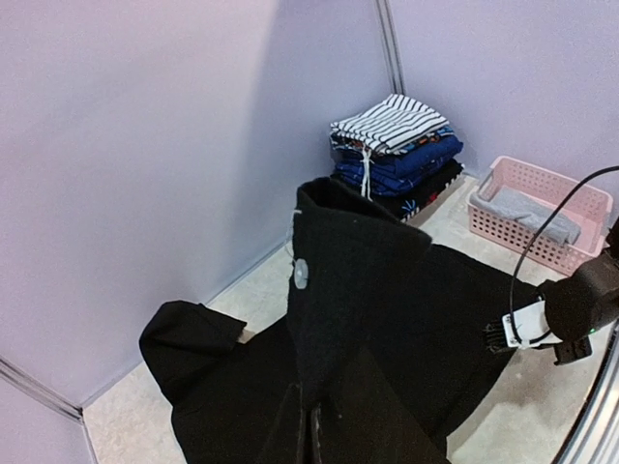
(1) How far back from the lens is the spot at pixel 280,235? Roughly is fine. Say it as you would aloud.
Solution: eighty centimetres
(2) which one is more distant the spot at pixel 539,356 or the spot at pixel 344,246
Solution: the spot at pixel 539,356
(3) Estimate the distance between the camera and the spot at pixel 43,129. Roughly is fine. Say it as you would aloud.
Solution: thirty-nine centimetres
